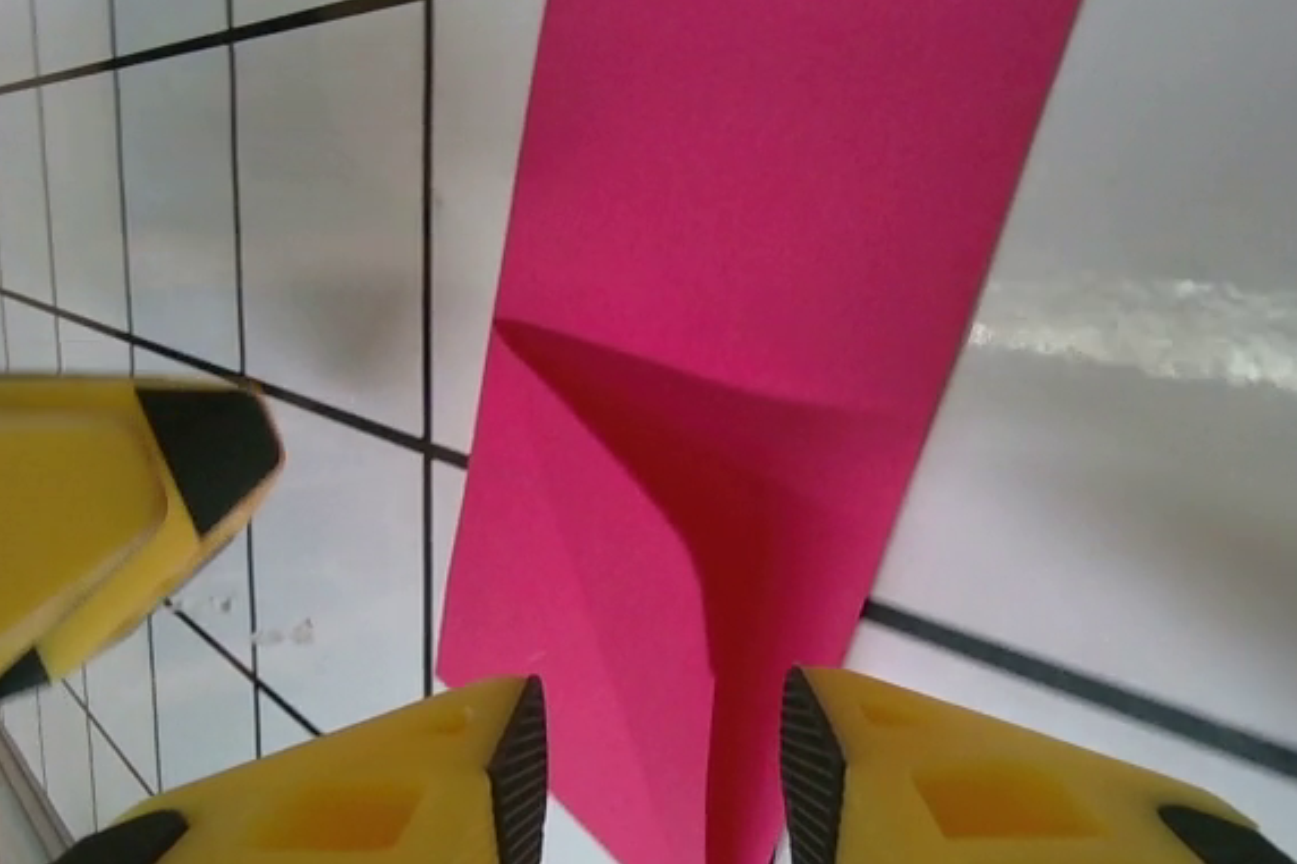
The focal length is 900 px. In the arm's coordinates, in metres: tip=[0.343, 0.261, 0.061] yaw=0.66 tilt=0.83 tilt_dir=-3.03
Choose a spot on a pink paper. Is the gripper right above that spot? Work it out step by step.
Pink paper: at (806, 32)
Where the gripper would land: (897, 606)
Gap right in the picture ~ -0.012 m
Gap up in the picture ~ 0.083 m
Picture right, in the arm's axes = (cos(yaw), sin(yaw)) = (cos(0.66), sin(0.66)) = (0.790, 0.613)
Picture up, in the arm's axes = (-sin(yaw), cos(yaw)) = (-0.613, 0.790)
Move = gap right * picture right + gap up * picture up = -0.012 * (0.790, 0.613) + 0.083 * (-0.613, 0.790) = (-0.060, 0.058) m
Target = tip + move = (0.343, 0.261) + (-0.060, 0.058) = (0.283, 0.319) m
Length of the move = sqrt((-0.060)**2 + 0.058**2) = 0.083 m
Lined up (within 0.02 m)? 0.083 >= 0.02, so no
